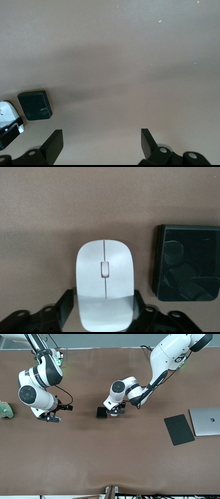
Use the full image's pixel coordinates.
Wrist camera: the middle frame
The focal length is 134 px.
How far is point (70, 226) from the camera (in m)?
0.136
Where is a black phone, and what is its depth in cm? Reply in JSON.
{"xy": [187, 263], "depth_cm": 13.7}
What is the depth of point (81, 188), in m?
0.129
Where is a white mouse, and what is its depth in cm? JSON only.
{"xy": [104, 277], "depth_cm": 12.6}
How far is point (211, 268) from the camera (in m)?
0.140
